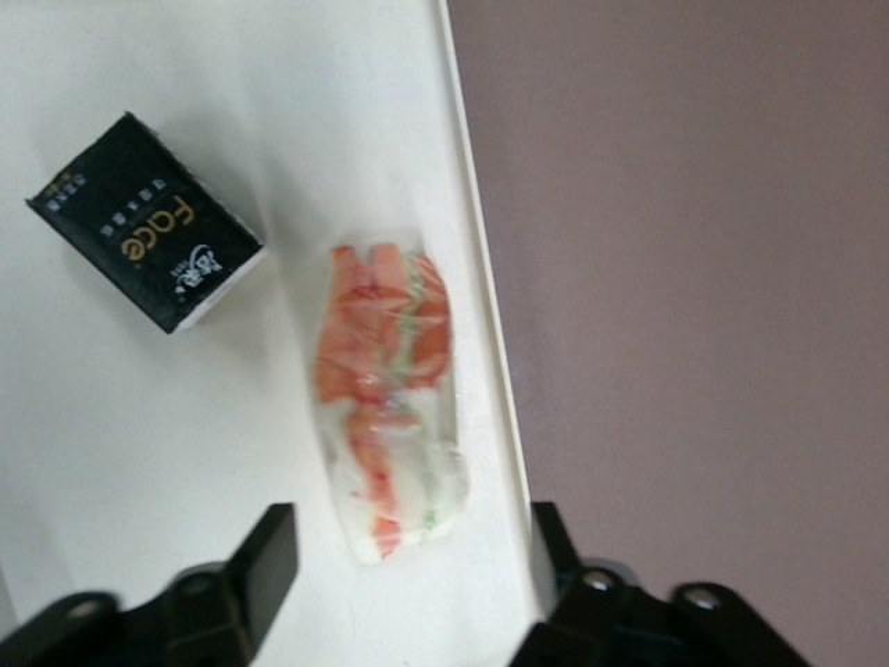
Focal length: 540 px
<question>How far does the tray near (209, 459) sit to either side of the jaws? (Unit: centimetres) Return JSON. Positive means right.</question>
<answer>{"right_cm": -10.5}</answer>
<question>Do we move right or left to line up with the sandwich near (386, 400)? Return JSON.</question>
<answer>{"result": "left"}</answer>
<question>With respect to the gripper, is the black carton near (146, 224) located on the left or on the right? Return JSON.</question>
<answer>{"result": "left"}</answer>
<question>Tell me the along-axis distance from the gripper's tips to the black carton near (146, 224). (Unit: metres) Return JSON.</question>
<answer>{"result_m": 0.066}</answer>
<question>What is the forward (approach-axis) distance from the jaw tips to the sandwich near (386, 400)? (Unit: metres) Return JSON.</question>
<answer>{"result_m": 0.076}</answer>
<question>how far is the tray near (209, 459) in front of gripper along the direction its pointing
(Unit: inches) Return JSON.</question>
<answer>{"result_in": 3.7}</answer>
